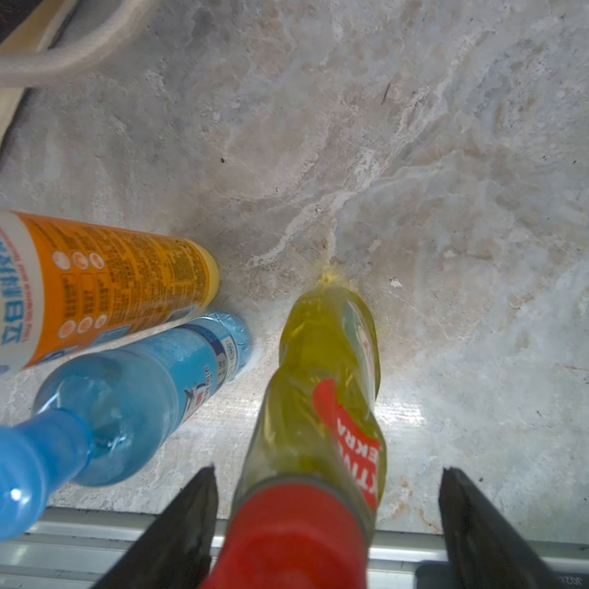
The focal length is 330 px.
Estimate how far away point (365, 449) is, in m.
0.090
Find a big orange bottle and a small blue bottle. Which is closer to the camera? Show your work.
Big orange bottle: at (8, 290), depth ≈ 9.5 cm
Small blue bottle: at (114, 401), depth ≈ 12.5 cm
Compare the depths: 9.5 < 12.5
Closer to the camera: big orange bottle
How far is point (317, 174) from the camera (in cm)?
24.2
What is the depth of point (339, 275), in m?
0.247
